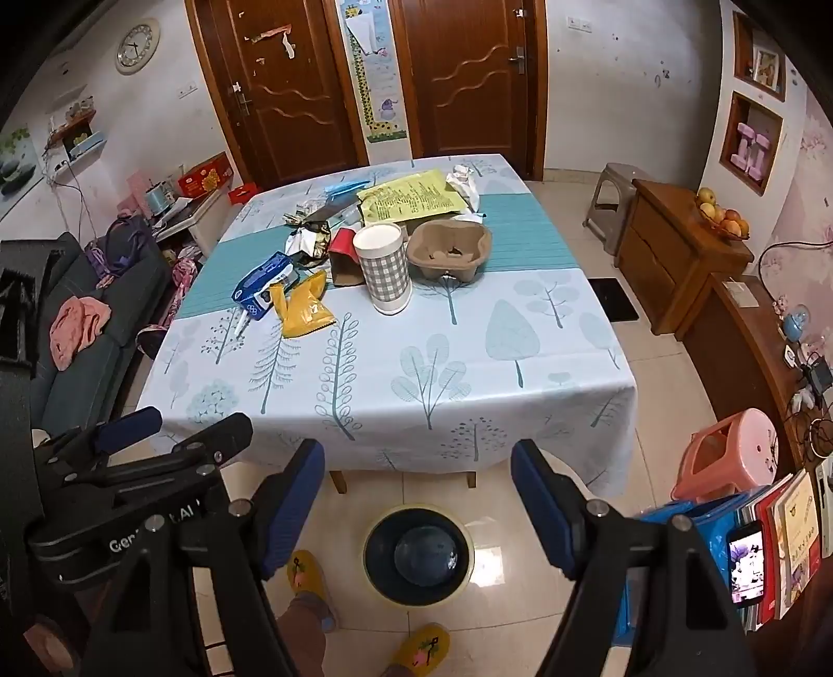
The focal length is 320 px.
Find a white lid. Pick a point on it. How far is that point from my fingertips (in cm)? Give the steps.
Where the fingertips would meet: at (420, 446), depth ≈ 12.9 cm
White lid: at (377, 240), depth ≈ 31.7 cm
Forward = object depth - fingertip depth = 31.7 - 12.9 = 18.8 cm
Right of the fingertips ≈ -4.3 cm
Down from the fingertips ≈ -15.9 cm
Straight-line distance = sqrt(forward^2 + right^2 + down^2) = sqrt(18.8^2 + (-4.3)^2 + (-15.9)^2) = 25.0 cm
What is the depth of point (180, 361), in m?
0.38
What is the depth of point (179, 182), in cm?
144.8
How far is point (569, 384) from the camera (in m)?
0.28
